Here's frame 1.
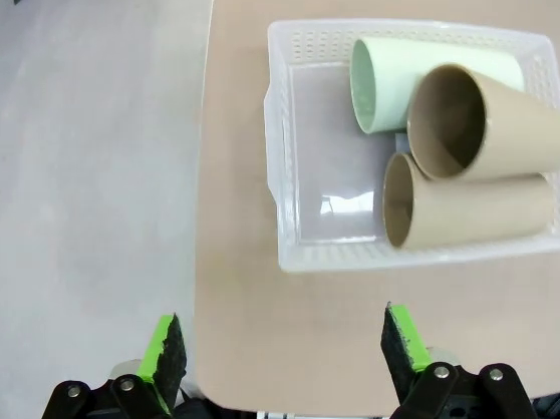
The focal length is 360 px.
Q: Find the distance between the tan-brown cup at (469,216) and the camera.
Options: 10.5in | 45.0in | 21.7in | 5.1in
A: 10.5in
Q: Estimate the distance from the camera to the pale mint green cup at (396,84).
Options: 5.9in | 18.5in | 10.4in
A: 10.4in
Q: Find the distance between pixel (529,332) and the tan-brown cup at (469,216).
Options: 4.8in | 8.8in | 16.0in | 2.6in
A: 8.8in
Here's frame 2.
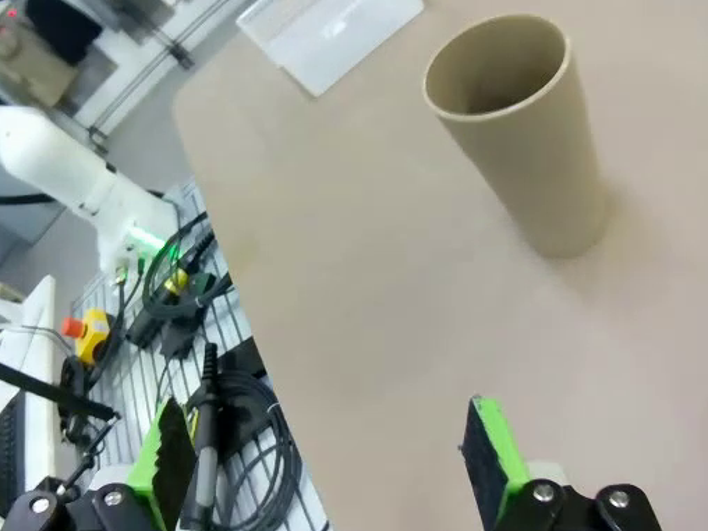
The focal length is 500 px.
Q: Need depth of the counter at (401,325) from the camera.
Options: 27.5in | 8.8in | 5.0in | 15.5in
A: 15.5in
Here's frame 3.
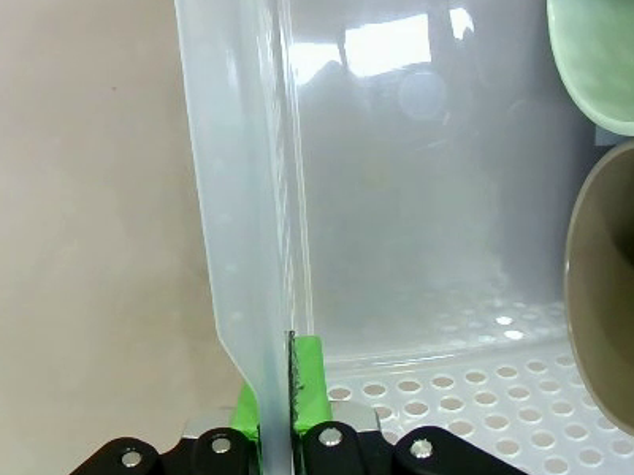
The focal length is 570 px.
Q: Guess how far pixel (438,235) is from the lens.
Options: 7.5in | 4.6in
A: 7.5in
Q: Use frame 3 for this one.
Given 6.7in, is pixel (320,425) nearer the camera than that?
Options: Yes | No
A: Yes
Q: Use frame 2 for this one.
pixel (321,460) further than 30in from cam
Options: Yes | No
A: No
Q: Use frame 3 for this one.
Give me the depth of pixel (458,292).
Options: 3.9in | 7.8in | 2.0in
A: 7.8in
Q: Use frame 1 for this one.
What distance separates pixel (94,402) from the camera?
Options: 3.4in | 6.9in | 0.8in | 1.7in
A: 3.4in
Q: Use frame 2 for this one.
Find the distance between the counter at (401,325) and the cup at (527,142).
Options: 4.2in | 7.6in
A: 7.6in
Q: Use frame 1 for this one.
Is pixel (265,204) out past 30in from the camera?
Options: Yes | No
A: No
